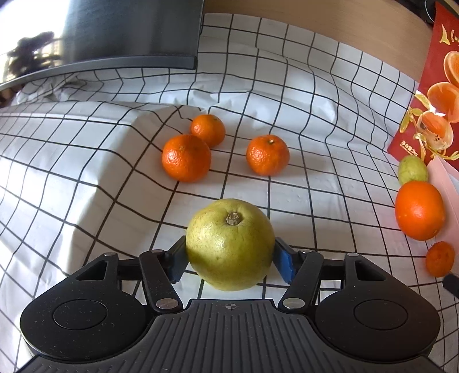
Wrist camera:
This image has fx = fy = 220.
Prompt: narrower than 3 cm, the yellow-green citrus @ <229, 243>?
Response: No.

Prompt: Depth reading at the yellow-green citrus @ <229, 243>? I need it in cm. No need to be exact.
Response: About 11 cm.

Prompt: what's the real distance the checked cloth @ <86, 172> to the yellow-green citrus @ <229, 243>
I need it in cm. No need to be exact.
Response: About 15 cm.

